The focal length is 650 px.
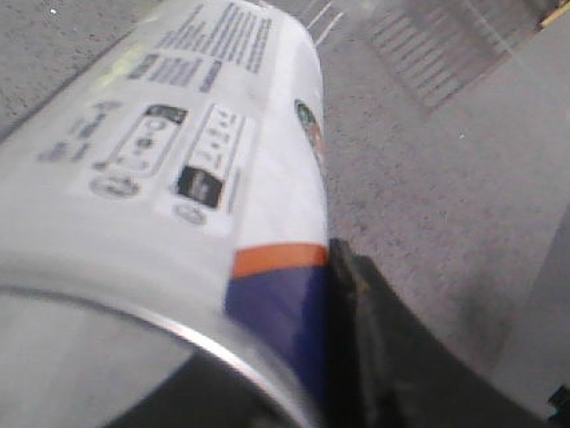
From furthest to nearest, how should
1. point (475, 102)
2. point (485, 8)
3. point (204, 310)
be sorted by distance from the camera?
1. point (485, 8)
2. point (475, 102)
3. point (204, 310)

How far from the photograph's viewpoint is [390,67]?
2.071ft

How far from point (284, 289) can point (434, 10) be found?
29.75 inches

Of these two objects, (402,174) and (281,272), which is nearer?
(281,272)

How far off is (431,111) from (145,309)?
0.591 meters

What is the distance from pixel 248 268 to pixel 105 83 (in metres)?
0.061

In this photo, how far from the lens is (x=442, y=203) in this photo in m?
0.555

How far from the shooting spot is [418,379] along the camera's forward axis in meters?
0.077

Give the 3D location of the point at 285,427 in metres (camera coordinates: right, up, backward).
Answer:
(0.000, -0.025, -0.081)

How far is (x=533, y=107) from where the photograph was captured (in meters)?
0.804

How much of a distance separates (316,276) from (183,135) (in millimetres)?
33

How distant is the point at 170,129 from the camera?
0.113 metres

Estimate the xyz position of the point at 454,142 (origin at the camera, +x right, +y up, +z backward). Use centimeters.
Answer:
(16.4, 6.9, -62.9)

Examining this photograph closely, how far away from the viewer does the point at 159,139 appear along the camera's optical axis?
10.9cm

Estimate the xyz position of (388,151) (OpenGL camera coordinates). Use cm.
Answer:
(8.8, 5.2, -55.0)

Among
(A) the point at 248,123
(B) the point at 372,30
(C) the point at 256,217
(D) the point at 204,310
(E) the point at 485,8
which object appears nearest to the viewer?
(D) the point at 204,310

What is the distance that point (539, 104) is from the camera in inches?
32.27

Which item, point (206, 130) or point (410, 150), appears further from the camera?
point (410, 150)

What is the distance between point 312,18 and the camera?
593 mm

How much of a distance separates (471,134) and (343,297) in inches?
23.37

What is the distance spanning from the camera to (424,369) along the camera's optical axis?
0.080 meters

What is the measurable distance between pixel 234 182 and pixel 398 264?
384 millimetres
